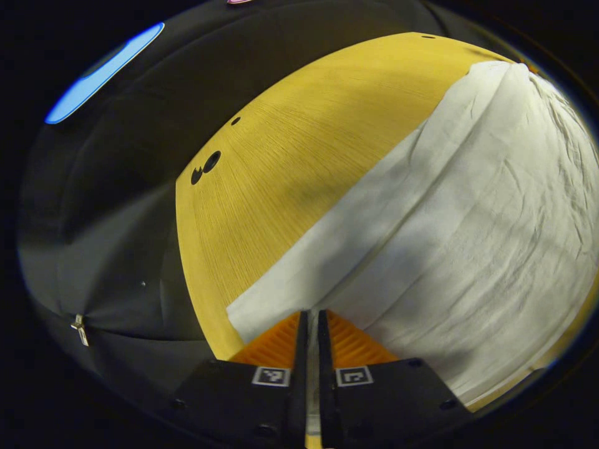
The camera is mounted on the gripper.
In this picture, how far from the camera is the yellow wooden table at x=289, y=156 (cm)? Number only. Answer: 21.8
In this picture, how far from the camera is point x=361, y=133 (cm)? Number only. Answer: 17.3
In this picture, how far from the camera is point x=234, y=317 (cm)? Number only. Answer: 17.5
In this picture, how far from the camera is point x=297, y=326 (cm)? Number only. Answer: 11.0
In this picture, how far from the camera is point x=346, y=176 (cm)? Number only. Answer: 16.5
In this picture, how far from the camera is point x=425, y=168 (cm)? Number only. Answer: 12.2
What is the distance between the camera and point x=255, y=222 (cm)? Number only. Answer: 20.8
